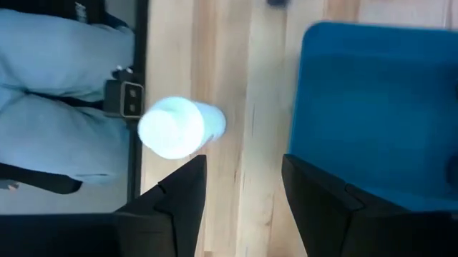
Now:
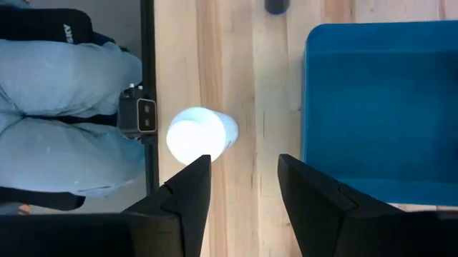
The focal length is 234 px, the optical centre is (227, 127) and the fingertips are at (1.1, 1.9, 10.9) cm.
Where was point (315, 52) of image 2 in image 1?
[311, 49]
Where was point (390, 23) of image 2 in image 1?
[392, 26]
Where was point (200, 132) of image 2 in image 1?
[176, 123]
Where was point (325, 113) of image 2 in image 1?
[316, 113]
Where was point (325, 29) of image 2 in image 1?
[324, 27]
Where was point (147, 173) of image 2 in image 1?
[132, 161]
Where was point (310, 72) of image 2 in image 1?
[304, 69]
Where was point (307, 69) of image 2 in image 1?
[301, 66]
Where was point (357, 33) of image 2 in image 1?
[357, 33]
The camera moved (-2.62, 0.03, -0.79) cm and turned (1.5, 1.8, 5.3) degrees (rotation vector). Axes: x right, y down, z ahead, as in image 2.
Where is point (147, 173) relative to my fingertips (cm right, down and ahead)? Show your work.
In image 1: (132, 161)
Lens distortion: small
With the camera's turn undone = (132, 161) rotated by (-1.5, -1.8, -5.3) degrees = (127, 177)
Parallax in x = 127 - 147 = -20 px
Pixels from centre = 127 - 227 = -100 px
Depth = (focal length * move right - pixels from centre * move ahead) / parallax = (234 * (-2.62) - (-100) * (-0.79)) / (-20) = (-613.08 - 79) / (-20) = -692.08 / (-20) = 34.6 cm
Right of the camera = (x - centre x) * depth / focal length = (147 - 227) * 34.6 / 234 = -11.8 cm
Down from the camera = (y - centre y) * depth / focal length = (173 - 127) * 34.6 / 234 = 6.8 cm
From the fingertips = (right, down, depth) - fingertips = (-11.8, 6.8, 34.6) - (1.1, 1.9, 10.9) = (-12.9, 4.9, 23.7) cm
Would closing now pinch that exact spot? no
